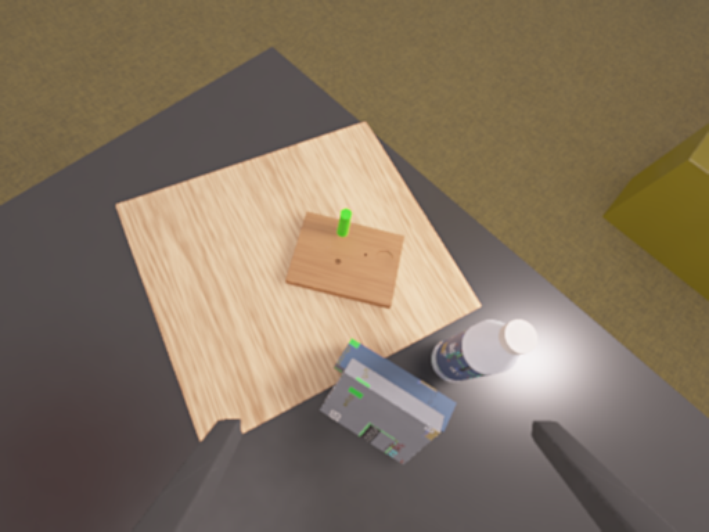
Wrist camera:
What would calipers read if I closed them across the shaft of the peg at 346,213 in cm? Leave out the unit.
1.6
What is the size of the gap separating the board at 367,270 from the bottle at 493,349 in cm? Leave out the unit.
7.9
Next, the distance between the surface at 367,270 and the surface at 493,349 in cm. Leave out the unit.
20.3
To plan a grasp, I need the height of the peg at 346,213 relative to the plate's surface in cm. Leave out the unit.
5.4
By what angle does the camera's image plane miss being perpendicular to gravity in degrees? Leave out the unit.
22
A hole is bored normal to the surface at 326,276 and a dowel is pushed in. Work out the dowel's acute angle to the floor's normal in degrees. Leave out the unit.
0
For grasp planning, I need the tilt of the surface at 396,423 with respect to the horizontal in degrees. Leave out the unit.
59
